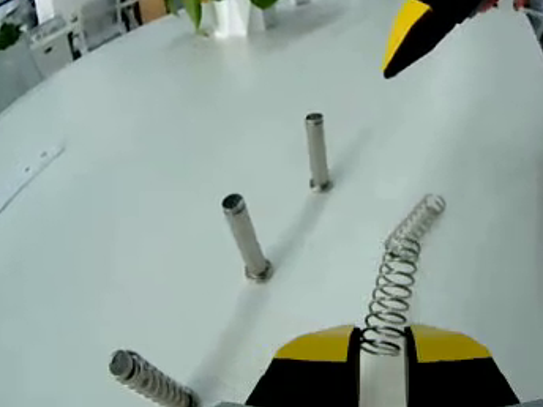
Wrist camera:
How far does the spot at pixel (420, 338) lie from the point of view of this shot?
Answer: 9.6 centimeters
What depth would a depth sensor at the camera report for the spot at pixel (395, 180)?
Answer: 23.8 centimeters
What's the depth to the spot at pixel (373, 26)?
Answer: 56.9 centimeters
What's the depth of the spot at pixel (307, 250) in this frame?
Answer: 20.8 centimeters
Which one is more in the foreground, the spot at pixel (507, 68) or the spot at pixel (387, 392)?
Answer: the spot at pixel (387, 392)
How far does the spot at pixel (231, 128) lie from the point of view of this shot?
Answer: 33.7 centimeters
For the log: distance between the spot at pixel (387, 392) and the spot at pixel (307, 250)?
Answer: 10.0 centimeters
